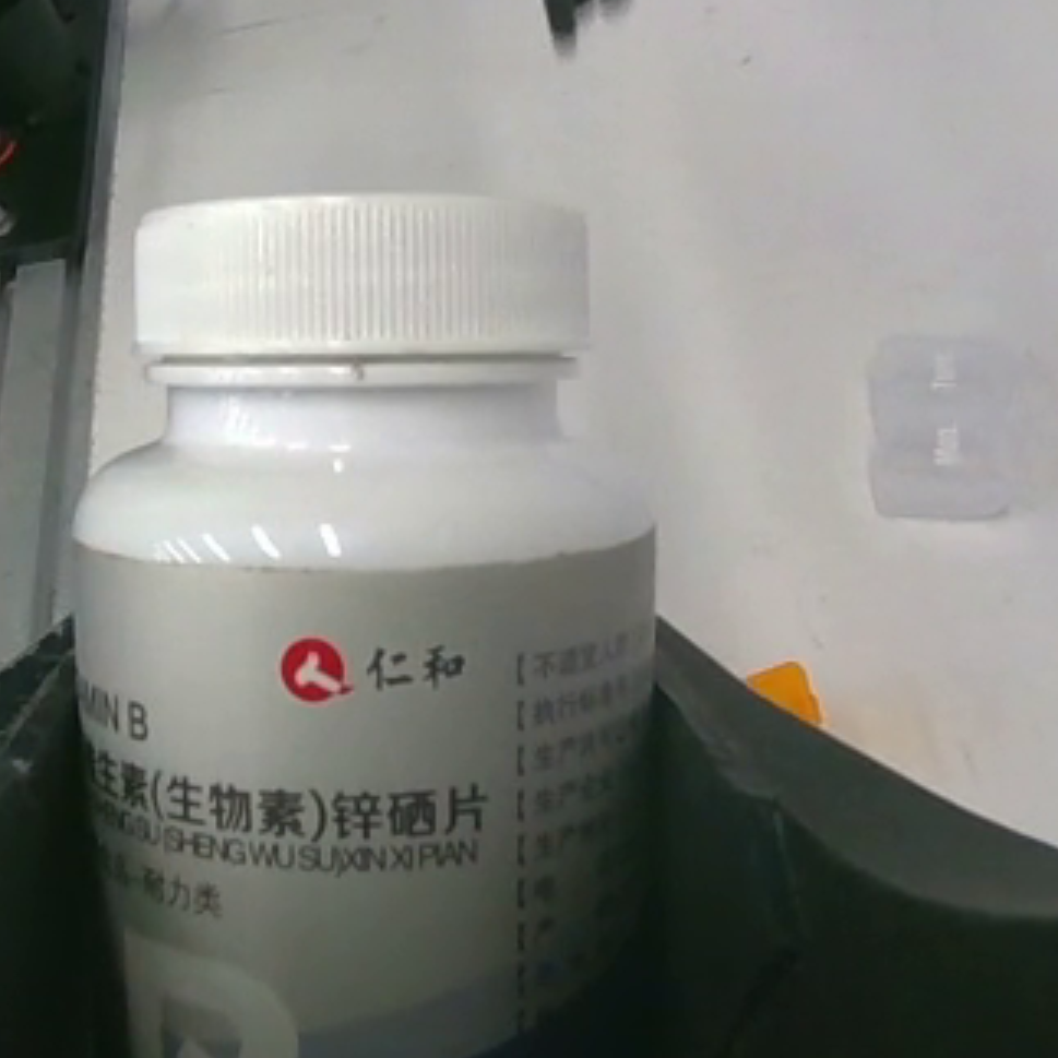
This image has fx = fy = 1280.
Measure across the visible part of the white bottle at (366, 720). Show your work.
True size: about 4.7 cm
Edge pixels: (83, 720), (650, 720)
Size in the image = 650 - 83 = 567 px
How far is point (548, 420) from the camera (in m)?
0.10
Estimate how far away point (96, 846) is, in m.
0.11
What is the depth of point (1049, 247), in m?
0.45
